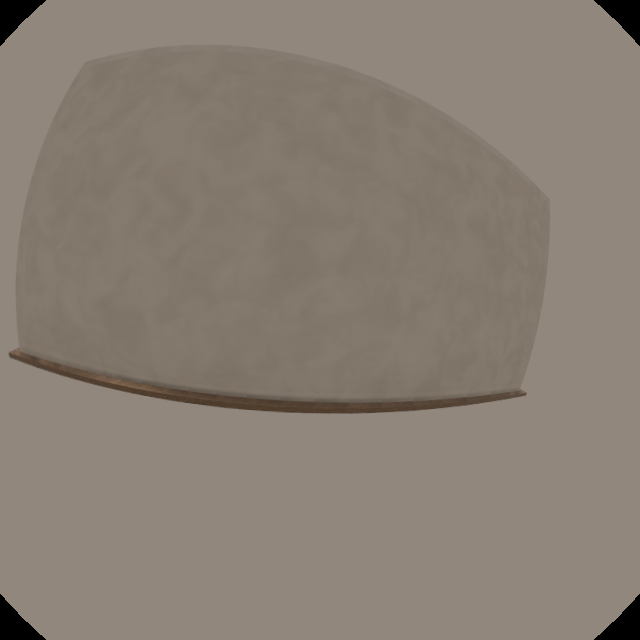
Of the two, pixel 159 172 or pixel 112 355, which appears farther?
pixel 112 355

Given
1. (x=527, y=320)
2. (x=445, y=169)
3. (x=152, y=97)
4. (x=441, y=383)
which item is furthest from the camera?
(x=527, y=320)

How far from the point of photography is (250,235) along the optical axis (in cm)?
163.1

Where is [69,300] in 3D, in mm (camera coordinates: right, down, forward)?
(-1996, -155, 1313)

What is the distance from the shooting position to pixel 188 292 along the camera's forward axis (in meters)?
1.594

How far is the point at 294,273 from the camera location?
1.762 metres

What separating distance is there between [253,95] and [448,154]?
1.841 m

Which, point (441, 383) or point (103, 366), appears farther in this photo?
point (441, 383)

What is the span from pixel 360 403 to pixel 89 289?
2432 millimetres

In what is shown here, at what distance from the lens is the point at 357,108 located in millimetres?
1596

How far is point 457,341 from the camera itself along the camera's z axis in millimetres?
2289

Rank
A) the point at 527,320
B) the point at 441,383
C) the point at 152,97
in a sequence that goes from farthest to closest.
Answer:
the point at 527,320 > the point at 441,383 > the point at 152,97

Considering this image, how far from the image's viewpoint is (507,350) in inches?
101.87

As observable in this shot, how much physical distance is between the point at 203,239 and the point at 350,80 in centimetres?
188.7

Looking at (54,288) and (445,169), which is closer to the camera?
(54,288)

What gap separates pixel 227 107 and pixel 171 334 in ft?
5.823

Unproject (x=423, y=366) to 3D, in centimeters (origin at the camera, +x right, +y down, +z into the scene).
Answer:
(97.4, 43.7, 222.6)

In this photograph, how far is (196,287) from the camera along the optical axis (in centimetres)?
160.3

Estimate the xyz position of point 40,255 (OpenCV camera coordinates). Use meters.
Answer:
(-2.354, -0.543, 1.139)

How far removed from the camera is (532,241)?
241.1 cm

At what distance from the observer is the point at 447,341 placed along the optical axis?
225.0cm

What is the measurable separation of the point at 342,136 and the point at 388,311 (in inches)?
58.05

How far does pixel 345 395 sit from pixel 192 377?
1242 millimetres
